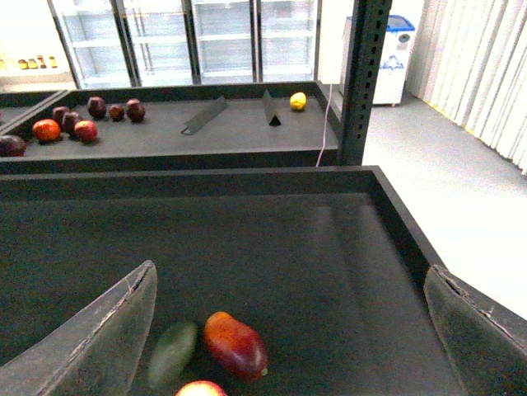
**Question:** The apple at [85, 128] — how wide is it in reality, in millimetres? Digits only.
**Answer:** 75

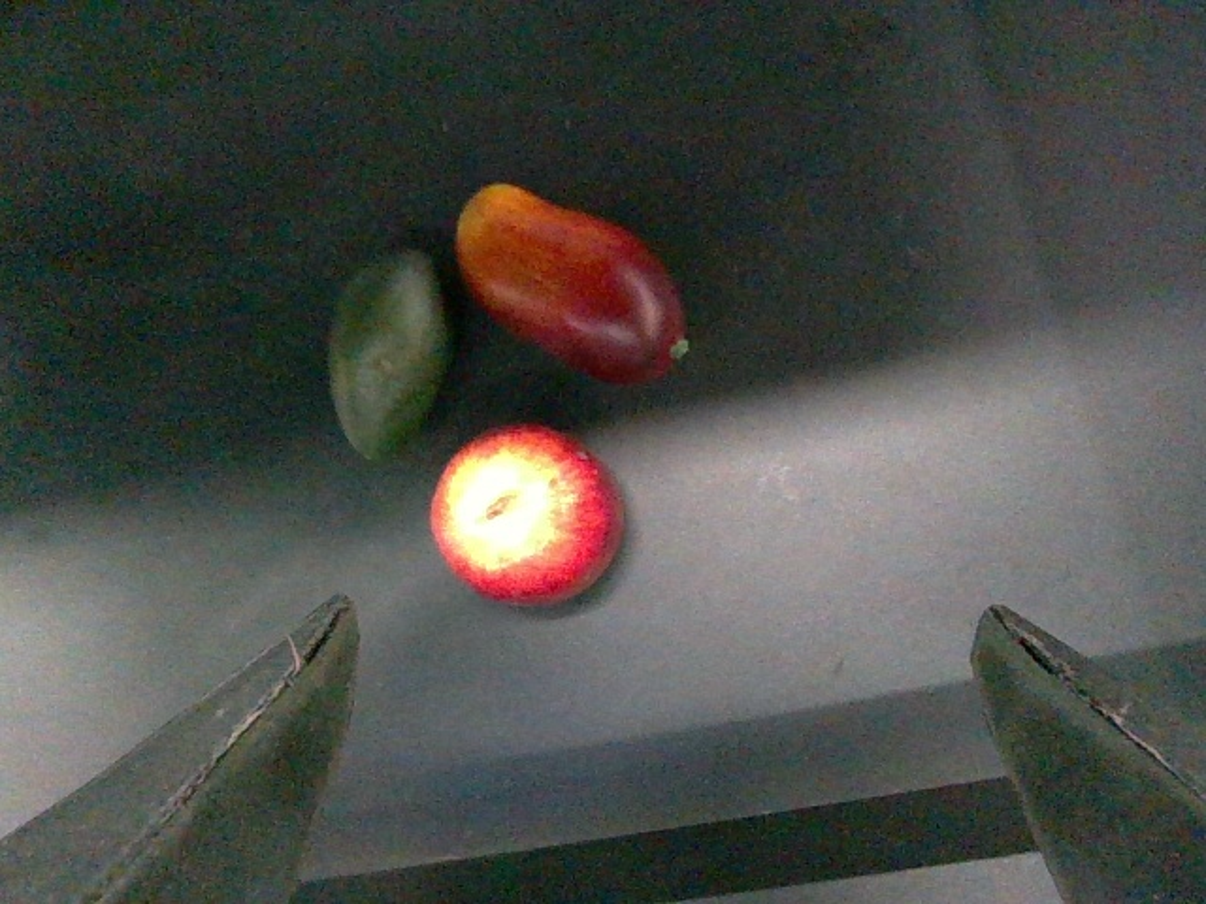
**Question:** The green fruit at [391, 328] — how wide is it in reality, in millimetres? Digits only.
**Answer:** 51

